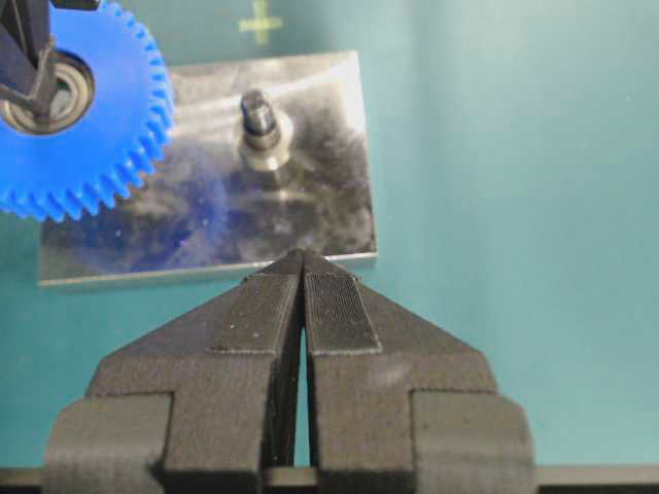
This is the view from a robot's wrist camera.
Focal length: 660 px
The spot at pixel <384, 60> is 0 cm above the table.
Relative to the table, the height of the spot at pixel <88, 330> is 0 cm.
